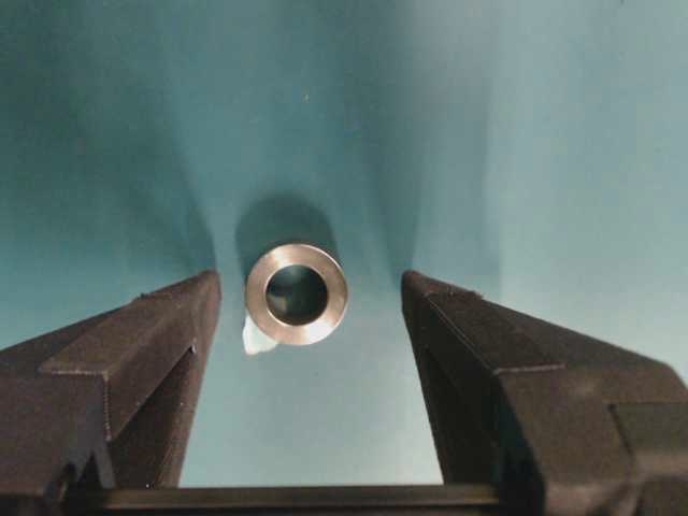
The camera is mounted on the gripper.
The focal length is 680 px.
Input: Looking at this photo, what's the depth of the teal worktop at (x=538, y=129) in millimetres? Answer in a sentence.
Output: The distance from the camera to the teal worktop at (x=538, y=129) is 160 millimeters.
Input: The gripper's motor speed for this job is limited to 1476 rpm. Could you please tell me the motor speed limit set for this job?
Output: 1476 rpm
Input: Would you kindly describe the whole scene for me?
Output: The camera looks at a plain blue-green surface with a small, shiny round piece that has a hole in its middle. Two dark gripper fingers reach in from the lower left and lower right, on either side of the piece. Soft shadows fall across the surface, and there is a small pale patch beside the ring.
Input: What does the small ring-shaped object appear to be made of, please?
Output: It looks like metal.
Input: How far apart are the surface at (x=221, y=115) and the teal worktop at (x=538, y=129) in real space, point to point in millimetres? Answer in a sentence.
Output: From the surface at (x=221, y=115) to the teal worktop at (x=538, y=129) it is 74 millimeters.
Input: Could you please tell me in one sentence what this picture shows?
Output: A small, shiny ring-shaped object sits on a teal surface between two dark gripper fingers.
